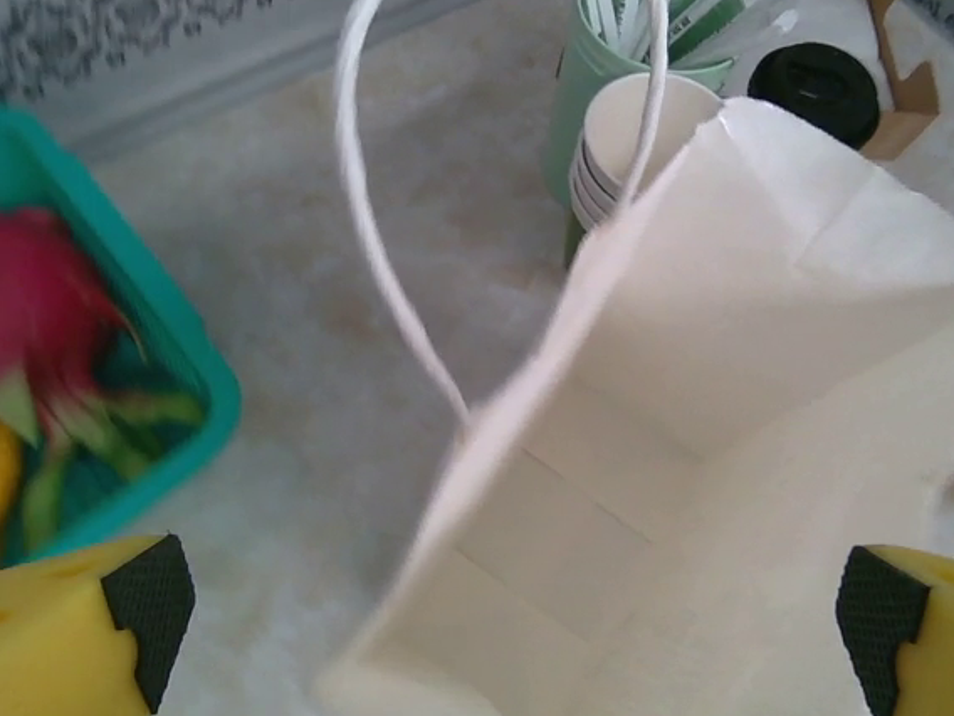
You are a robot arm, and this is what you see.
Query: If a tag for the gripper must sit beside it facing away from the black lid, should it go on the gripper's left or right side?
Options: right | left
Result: left
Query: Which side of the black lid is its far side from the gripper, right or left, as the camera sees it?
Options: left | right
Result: right
